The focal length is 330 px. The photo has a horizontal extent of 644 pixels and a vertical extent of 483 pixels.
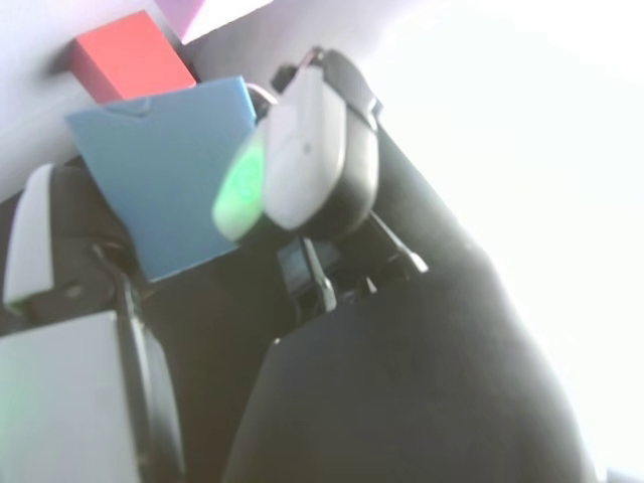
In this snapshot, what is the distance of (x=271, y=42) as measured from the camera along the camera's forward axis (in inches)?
16.35

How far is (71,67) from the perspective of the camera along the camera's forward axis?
0.279 m

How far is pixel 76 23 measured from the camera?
226mm

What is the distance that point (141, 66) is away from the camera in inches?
10.91

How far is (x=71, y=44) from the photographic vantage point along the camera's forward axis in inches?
9.70

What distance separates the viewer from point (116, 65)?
0.861 ft

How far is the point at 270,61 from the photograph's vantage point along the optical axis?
432 mm

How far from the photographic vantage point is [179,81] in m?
0.300
